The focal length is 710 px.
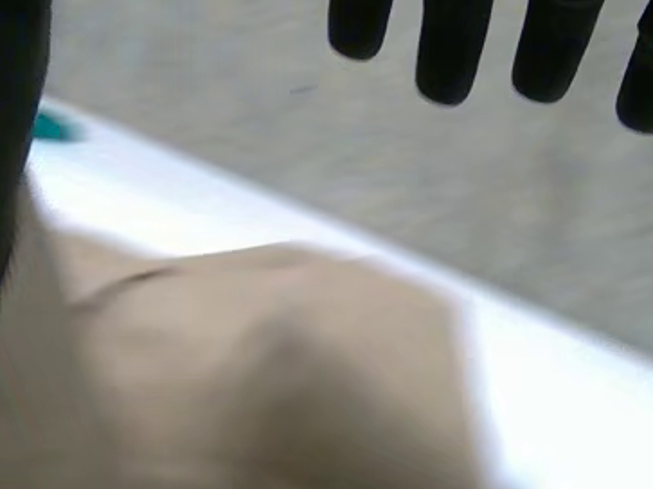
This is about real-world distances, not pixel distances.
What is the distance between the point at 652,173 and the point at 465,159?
0.459 feet

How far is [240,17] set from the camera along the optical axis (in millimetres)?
667

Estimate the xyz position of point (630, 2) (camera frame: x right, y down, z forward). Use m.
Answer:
(0.212, -0.169, 0.500)

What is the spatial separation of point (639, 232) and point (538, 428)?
8.11 inches

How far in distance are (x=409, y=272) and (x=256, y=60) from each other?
0.249 meters

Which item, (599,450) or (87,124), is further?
(87,124)

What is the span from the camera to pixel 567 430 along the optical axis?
0.381 meters

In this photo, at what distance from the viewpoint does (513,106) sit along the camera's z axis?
54.8cm

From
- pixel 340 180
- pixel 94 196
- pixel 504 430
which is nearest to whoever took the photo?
pixel 504 430

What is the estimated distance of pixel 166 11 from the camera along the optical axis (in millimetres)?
710

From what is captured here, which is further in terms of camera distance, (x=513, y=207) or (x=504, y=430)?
(x=513, y=207)

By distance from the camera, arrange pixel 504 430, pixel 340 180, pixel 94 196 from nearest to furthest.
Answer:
pixel 504 430, pixel 94 196, pixel 340 180

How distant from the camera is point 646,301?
513 millimetres

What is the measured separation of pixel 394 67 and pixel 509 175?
132 millimetres

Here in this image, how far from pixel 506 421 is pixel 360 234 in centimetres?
27.0

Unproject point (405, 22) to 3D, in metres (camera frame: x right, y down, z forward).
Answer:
(0.064, -0.179, 0.585)

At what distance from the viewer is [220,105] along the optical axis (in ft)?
2.254

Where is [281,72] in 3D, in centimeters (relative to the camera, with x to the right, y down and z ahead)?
(-4.0, -15.3, 65.0)

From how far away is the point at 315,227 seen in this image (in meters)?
0.609

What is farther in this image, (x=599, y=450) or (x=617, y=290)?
(x=617, y=290)

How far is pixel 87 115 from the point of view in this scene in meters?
0.773

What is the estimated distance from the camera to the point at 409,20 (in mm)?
583

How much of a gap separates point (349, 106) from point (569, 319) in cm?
25.4
